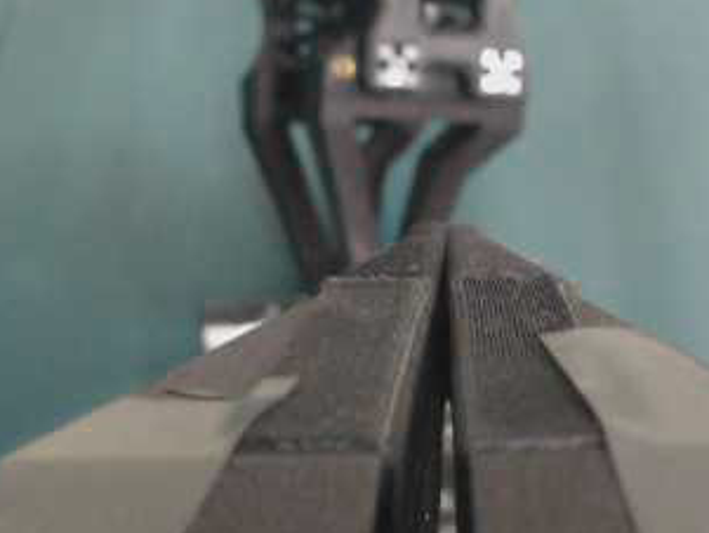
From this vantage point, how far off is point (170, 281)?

Roughly 19.1 in.

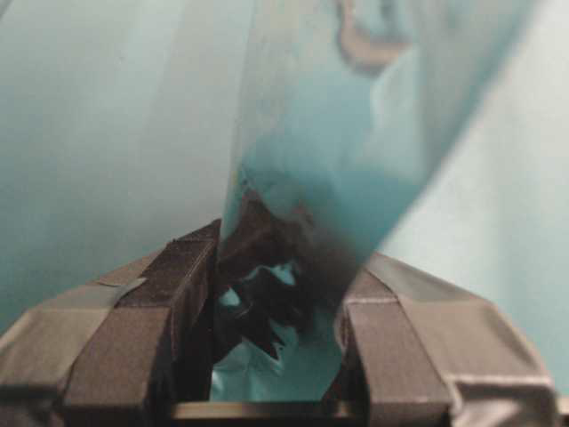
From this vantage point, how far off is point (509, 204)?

Roughly 7.4 in.

